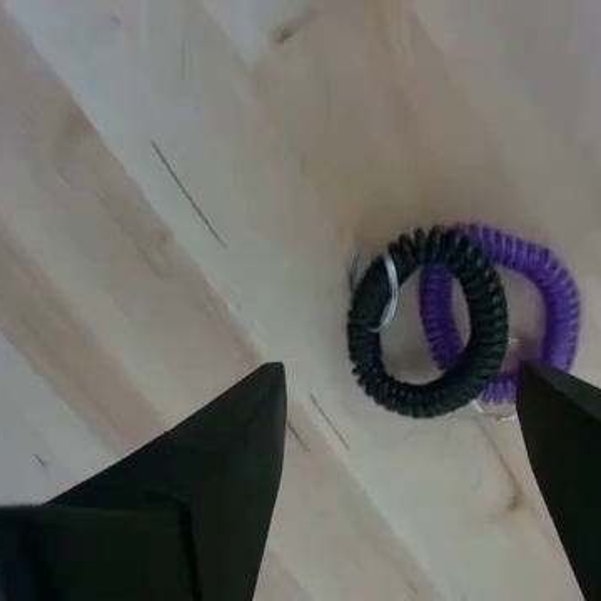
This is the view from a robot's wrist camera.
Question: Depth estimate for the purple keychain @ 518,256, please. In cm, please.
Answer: 14.7 cm

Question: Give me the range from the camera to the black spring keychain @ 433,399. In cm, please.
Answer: 15.6 cm

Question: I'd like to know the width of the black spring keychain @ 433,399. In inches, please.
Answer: 1.8 in

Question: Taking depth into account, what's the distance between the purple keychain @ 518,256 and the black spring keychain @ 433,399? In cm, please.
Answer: 4.7 cm

